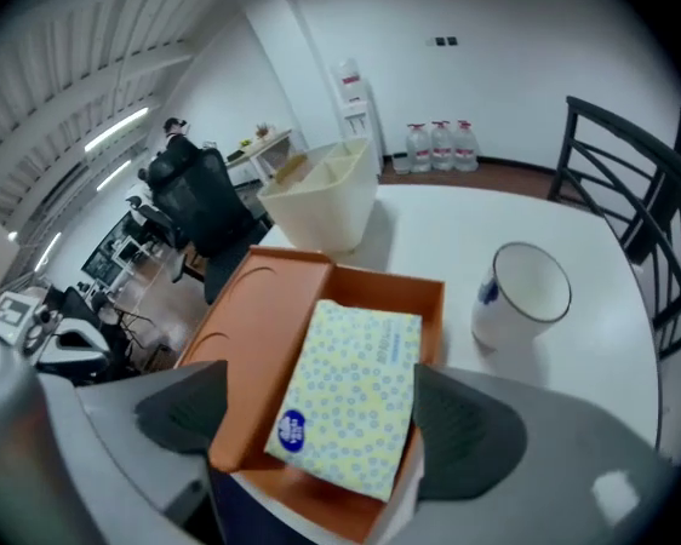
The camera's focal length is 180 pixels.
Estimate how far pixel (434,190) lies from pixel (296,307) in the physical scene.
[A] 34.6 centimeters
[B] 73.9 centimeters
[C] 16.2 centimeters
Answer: [A]
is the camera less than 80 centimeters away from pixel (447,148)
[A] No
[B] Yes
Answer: [A]
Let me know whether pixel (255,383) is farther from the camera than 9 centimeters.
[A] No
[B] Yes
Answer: [B]
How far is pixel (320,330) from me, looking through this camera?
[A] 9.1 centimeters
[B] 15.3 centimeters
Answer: [B]
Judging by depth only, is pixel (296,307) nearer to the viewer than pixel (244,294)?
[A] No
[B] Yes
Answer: [B]
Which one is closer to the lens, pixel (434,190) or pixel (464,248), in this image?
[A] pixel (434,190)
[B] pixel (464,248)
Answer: [B]
